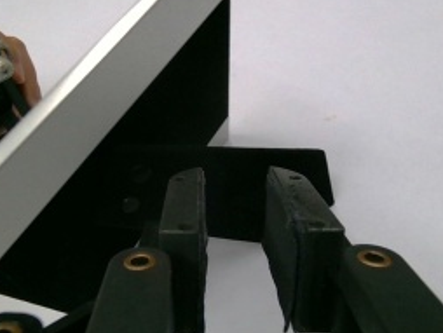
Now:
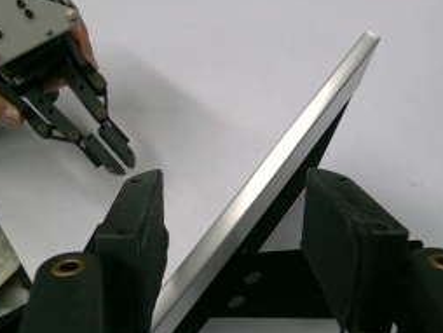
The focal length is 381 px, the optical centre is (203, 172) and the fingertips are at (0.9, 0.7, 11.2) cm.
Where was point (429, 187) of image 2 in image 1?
[343, 119]
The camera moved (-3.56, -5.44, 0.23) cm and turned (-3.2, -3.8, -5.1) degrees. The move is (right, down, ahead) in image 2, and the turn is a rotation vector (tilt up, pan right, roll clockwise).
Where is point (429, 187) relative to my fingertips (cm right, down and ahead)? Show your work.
In image 1: (343, 119)
Lens distortion: small
With the camera's turn undone = (343, 119) rotated by (3.2, 3.8, 5.1) degrees = (379, 110)
Shift in y = 110 - 187 = -77 px
Pixels from centre = 110 - 172 = -62 px
Depth = (focal length * move down - pixels from centre * move ahead) / shift = (381 * (-5.44) - (-62) * 0.23) / (-77) = (-2072.64 - (-14.26)) / (-77) = -2058.38 / (-77) = 26.7 cm
Right of the camera ≈ 16.0 cm
Down from the camera ≈ 1.1 cm
From the fingertips = (right, down, depth) - fingertips = (16.0, 1.1, 26.7) - (0.9, 0.7, 11.2) = (15.1, 0.4, 15.5) cm
Is that point where the fingertips would close? no
